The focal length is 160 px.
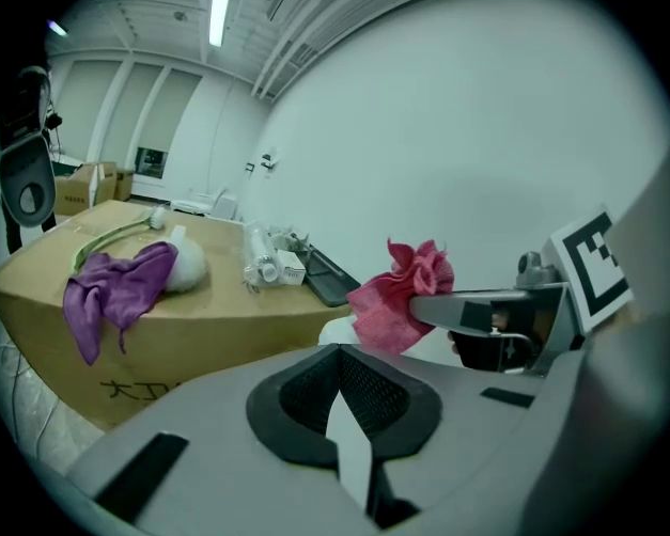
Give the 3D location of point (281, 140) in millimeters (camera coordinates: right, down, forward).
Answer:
(-482, -1143, 1179)

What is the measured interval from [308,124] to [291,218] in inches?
26.91

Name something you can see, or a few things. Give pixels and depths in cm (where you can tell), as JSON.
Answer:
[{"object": "grey tray", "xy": [326, 273]}, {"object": "pink cloth", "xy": [399, 296], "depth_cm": 14.2}]

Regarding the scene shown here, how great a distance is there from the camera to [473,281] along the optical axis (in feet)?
0.774

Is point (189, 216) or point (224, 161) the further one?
point (224, 161)

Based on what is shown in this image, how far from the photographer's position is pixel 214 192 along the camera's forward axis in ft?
8.335

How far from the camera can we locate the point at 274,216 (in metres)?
0.964

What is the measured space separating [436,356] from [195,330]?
16.81 inches

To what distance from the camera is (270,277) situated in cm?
35.0

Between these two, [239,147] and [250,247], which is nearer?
[250,247]

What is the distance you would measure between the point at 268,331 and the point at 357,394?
24.7cm

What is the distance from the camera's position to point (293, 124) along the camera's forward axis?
3.427ft

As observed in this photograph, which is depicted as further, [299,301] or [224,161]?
[224,161]

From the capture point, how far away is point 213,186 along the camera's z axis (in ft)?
8.149

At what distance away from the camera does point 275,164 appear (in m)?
1.162

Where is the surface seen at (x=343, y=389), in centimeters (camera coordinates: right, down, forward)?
(0.6, 8.3, 9.5)

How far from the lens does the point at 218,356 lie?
240 mm

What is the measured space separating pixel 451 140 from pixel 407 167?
126 mm
